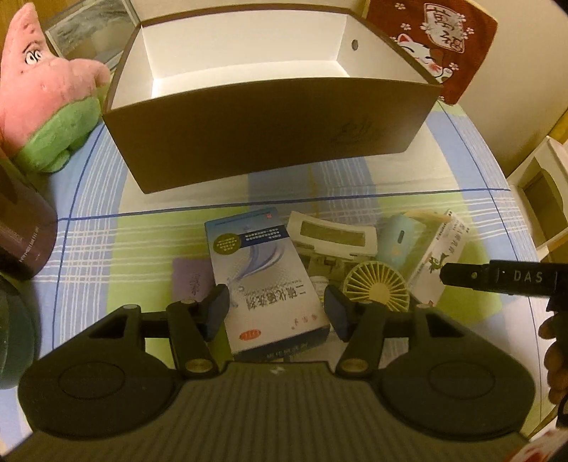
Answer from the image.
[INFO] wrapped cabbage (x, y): Not in frame
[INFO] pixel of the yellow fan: (376, 286)
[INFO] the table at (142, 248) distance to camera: 24cm
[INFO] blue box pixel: (265, 284)
